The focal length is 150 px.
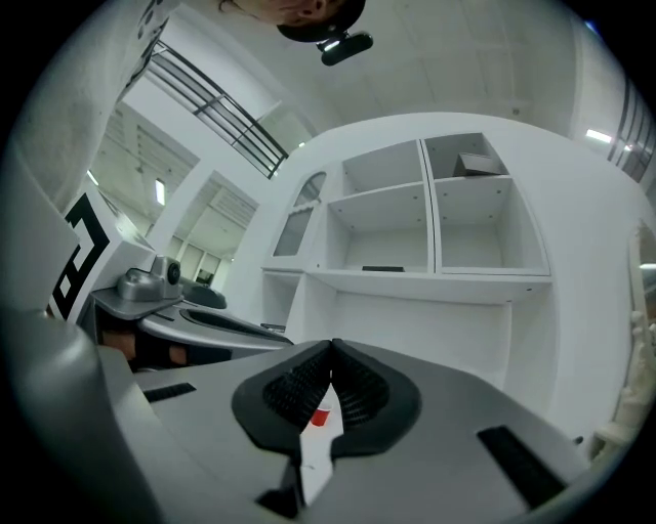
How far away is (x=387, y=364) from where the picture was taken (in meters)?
0.069

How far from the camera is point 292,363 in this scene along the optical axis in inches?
2.88

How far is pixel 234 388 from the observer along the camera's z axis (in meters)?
0.045

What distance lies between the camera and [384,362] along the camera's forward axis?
0.071 metres
